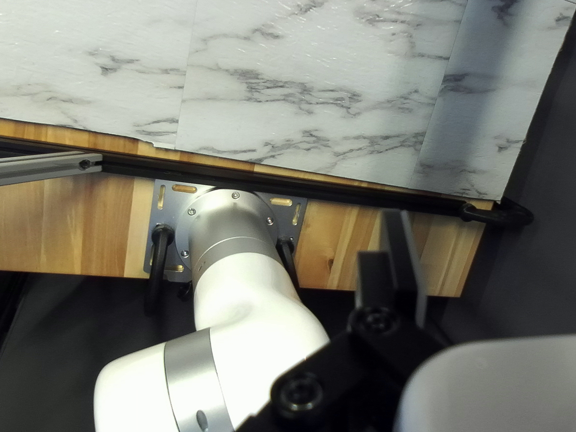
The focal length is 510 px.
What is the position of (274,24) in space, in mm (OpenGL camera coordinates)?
(-13, 210, -563)

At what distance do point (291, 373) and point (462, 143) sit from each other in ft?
2.08

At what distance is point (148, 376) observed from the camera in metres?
0.37

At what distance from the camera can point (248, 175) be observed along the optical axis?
24.52 inches

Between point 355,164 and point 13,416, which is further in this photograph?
point 13,416

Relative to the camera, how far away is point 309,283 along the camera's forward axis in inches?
27.55

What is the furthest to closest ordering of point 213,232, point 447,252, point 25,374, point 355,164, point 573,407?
point 25,374 → point 447,252 → point 355,164 → point 213,232 → point 573,407

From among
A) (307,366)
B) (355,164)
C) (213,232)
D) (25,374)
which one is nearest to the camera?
(307,366)

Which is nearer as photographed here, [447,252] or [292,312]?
[292,312]

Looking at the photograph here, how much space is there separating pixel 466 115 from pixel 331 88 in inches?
7.57

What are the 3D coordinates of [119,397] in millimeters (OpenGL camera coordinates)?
(-118, -127, -369)

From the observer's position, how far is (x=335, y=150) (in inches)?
25.05

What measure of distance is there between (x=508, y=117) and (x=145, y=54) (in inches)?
18.32

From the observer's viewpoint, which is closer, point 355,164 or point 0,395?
point 355,164

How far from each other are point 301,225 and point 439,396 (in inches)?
23.37

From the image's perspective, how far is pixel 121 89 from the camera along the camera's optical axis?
559 mm

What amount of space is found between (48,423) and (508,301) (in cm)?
68.7

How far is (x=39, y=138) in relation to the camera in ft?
1.85

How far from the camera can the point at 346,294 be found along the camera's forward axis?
0.74 metres

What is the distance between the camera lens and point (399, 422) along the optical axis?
7.3 cm

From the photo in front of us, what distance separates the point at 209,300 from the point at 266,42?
11.58 inches

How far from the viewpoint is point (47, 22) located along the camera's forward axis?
520 millimetres

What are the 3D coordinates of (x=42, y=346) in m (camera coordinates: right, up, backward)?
(-0.383, -0.206, -0.838)
